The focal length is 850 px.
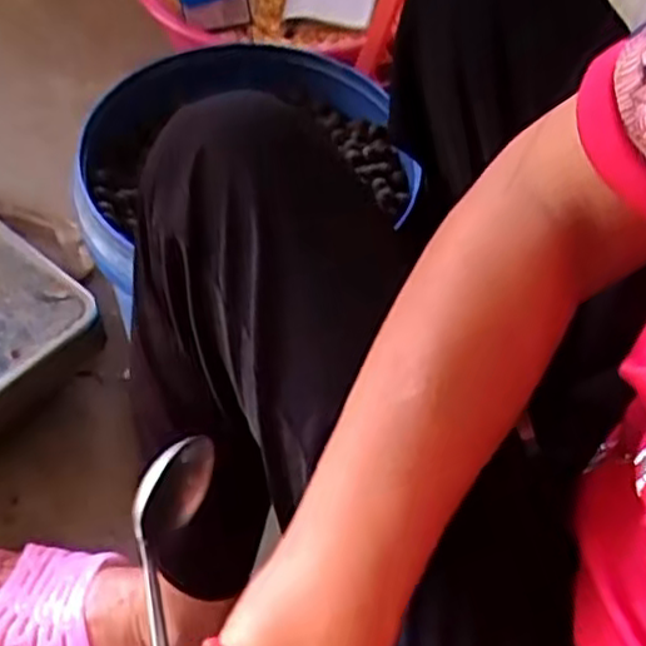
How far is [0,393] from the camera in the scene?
696 mm

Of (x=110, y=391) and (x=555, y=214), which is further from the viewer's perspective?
(x=110, y=391)

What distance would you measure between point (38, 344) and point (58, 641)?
239mm

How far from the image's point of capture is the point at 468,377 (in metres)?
0.315

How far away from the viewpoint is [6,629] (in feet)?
2.043

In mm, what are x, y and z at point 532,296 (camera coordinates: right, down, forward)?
(81, -10, 331)

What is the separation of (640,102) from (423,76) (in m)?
0.237

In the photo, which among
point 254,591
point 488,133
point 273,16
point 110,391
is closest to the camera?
point 254,591

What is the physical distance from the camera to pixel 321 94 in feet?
2.324

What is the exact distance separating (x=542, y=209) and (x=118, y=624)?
44.3cm

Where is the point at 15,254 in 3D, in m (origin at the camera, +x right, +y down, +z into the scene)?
(-0.281, -0.062, 0.773)

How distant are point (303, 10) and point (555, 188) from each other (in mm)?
719

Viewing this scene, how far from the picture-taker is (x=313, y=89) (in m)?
0.704

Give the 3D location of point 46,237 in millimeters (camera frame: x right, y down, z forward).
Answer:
(-290, -90, 890)

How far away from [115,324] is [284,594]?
64.1 centimetres

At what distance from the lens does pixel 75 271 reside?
893 mm

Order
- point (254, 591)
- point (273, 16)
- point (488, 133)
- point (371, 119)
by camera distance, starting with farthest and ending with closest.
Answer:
point (273, 16), point (371, 119), point (488, 133), point (254, 591)

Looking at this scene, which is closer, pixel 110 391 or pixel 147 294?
pixel 147 294

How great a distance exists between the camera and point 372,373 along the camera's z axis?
1.093ft

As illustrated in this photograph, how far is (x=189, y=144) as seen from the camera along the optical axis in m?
0.402

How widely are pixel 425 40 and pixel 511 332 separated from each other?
0.256 m

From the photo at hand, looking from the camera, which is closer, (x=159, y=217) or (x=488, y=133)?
(x=159, y=217)

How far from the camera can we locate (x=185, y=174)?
1.295 ft
